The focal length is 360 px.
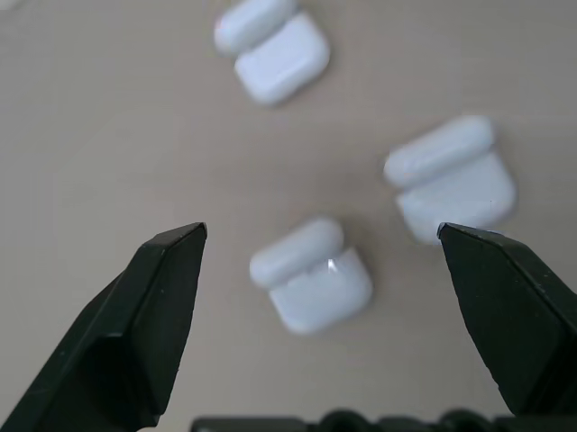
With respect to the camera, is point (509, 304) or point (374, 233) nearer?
point (509, 304)

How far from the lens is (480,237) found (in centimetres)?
8.4

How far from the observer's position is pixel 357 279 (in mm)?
167

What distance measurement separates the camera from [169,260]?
73 mm

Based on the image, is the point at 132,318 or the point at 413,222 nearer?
the point at 132,318

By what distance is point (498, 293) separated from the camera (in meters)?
0.075

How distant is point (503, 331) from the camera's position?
0.072 m

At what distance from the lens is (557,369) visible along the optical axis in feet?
0.197

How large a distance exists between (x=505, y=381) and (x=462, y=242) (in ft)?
0.112

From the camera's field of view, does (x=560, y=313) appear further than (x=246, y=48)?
No

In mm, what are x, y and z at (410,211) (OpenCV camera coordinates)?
(53, -3, 155)

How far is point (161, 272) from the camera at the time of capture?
0.069 meters

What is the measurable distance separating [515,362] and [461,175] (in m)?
0.099

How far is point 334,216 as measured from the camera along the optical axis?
0.174 meters

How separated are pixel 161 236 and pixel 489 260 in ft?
0.247

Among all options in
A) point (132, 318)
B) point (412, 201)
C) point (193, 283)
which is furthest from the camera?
point (412, 201)

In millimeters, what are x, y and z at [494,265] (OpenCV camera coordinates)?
(45, 10, 77)

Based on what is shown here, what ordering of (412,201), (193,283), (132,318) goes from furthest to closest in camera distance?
(412,201)
(193,283)
(132,318)

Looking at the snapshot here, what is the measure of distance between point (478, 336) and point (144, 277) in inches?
2.92

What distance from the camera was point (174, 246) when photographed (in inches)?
2.99

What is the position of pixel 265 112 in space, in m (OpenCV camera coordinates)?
(-0.013, -0.057, 0.189)
